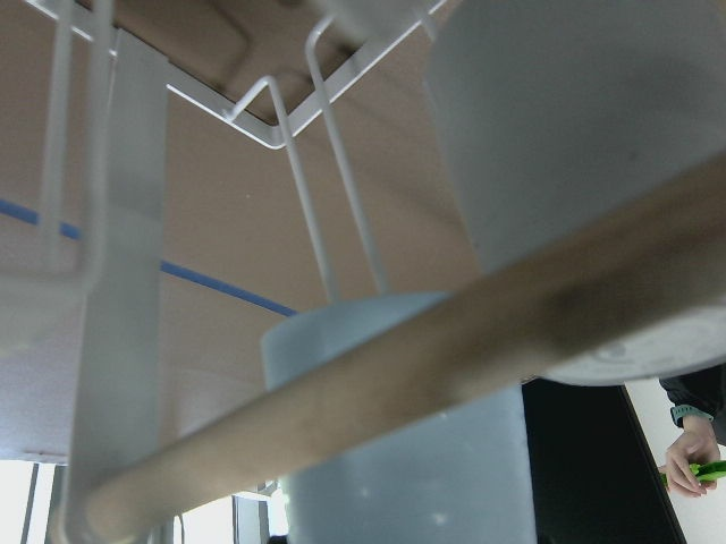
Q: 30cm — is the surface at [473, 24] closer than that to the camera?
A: yes
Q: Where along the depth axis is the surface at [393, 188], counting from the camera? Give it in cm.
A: around 29.6cm
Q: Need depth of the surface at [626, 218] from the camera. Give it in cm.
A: around 5.4cm
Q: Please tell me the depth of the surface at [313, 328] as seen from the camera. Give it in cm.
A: around 10.5cm
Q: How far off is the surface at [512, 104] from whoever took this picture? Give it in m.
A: around 0.110m
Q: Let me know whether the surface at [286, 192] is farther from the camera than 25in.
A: no
